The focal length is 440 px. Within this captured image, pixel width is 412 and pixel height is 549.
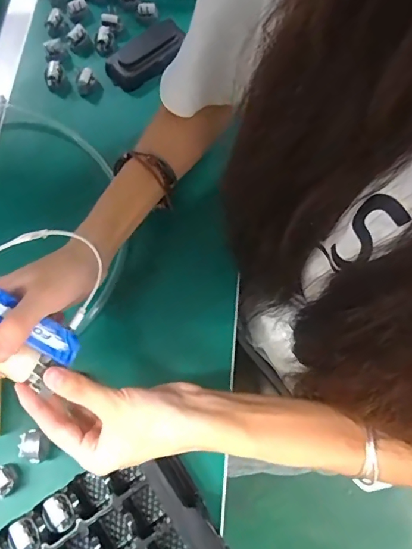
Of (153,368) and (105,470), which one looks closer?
(105,470)

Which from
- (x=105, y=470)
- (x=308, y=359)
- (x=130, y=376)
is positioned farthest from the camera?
(x=130, y=376)

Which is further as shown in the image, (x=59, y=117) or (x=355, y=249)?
(x=59, y=117)

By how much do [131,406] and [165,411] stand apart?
24mm

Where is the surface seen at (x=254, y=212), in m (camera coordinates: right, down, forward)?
(0.047, -0.062, 0.438)

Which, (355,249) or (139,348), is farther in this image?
(139,348)

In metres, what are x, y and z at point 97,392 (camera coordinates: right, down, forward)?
(-0.077, 0.083, 0.310)

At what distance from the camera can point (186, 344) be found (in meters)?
0.45

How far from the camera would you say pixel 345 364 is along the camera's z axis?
13.77 inches

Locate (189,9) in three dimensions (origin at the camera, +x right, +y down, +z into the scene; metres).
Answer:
(-0.024, -0.360, 0.585)

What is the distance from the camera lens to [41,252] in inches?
18.80

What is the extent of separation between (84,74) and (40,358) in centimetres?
36.3

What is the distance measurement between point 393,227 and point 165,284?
257 mm

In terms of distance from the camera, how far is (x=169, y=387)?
0.33 m

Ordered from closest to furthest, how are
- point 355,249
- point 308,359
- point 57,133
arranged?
point 355,249
point 308,359
point 57,133

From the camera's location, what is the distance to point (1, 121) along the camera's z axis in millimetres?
510

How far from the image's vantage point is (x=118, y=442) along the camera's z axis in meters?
0.31

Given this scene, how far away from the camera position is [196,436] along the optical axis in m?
0.31

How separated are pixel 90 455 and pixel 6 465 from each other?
133mm

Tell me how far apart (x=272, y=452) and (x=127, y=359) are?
177 millimetres

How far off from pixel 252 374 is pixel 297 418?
0.784 ft

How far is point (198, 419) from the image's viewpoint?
308 millimetres

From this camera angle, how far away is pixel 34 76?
0.54 m
